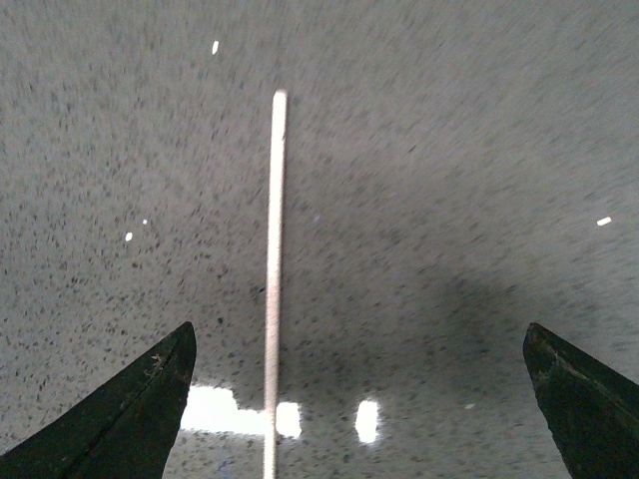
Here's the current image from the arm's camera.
The distance from the camera to pixel x=15, y=350 is 19.4 centimetres.
The estimated distance from pixel x=326, y=139 to pixel x=197, y=175 is 7.0 centimetres.
Pixel x=15, y=350 lies at a distance from pixel x=443, y=232 of about 21.9 centimetres.
By my estimate, pixel x=197, y=175 is 20.5 centimetres from the camera.
distance from pixel x=168, y=196 to pixel x=78, y=284 is roughly 6.3 centimetres
The depth at pixel x=78, y=284 is 19.8 centimetres.
The distance from the camera to pixel x=168, y=196 is 20.4 centimetres.
